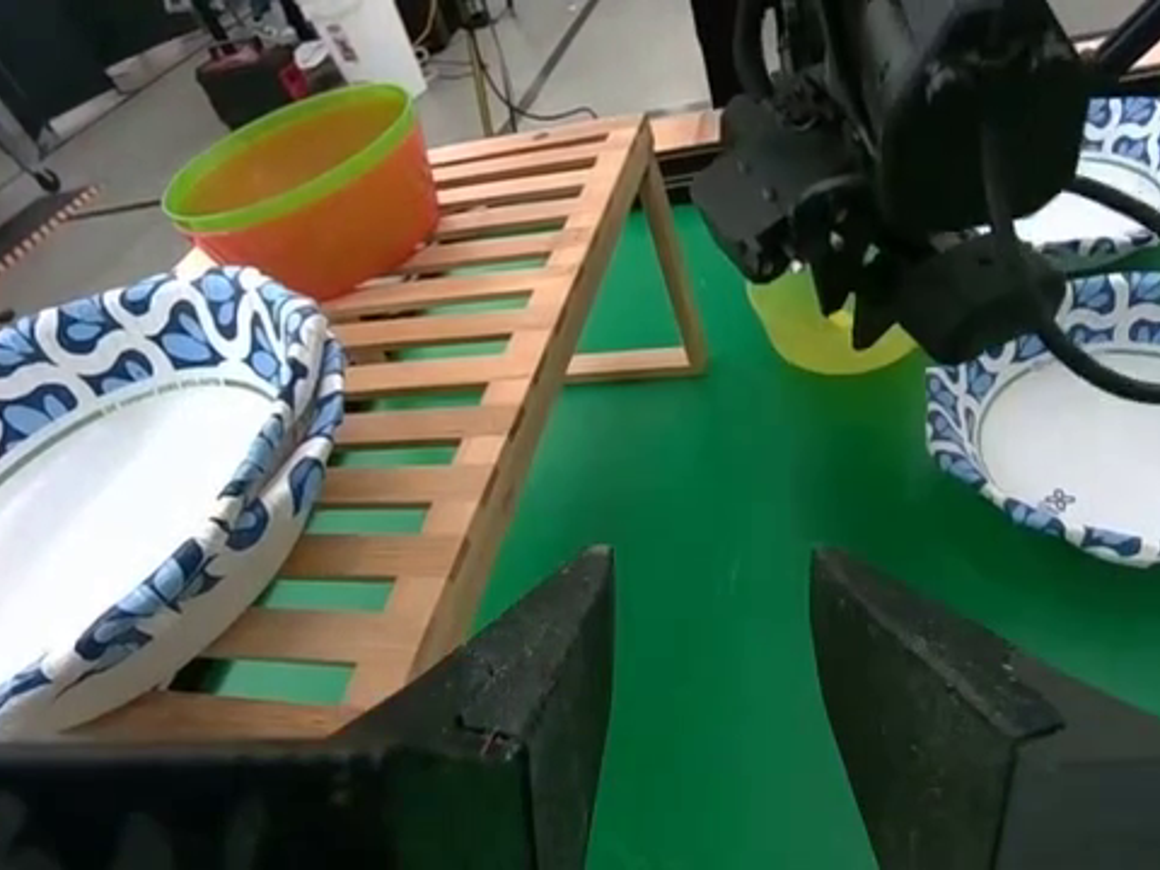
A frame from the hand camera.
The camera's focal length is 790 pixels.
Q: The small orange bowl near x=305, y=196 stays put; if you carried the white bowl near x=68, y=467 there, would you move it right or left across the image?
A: right
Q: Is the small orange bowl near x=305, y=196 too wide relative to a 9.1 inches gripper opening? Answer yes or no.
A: no
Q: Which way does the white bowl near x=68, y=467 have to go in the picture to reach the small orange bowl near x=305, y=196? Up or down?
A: up
